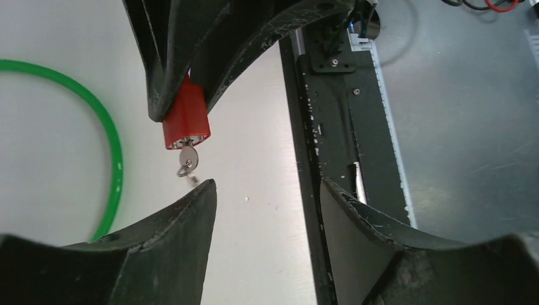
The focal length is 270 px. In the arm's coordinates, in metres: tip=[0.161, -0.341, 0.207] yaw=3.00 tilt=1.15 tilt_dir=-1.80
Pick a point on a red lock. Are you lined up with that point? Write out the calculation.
Red lock: pixel (185, 124)
Spot straight below the gripper: (240, 208)
Error right in the image: about -0.045 m
Error up in the image: about 0.032 m
Image right, in the arm's axes = (cos(yaw), sin(yaw)) = (cos(3.00), sin(3.00)) = (-0.990, 0.141)
Image up, in the arm's axes = (-sin(yaw), cos(yaw)) = (-0.141, -0.990)
Move = error right * image right + error up * image up = -0.045 * (-0.990, 0.141) + 0.032 * (-0.141, -0.990) = (0.040, -0.038) m
Goal = tip + move = (0.161, -0.341) + (0.040, -0.038) = (0.201, -0.379) m
Length of the move = sqrt(0.040^2 + (-0.038)^2) = 0.055 m
Lined up (within 0.02 m)? 0.055 >= 0.02, so no
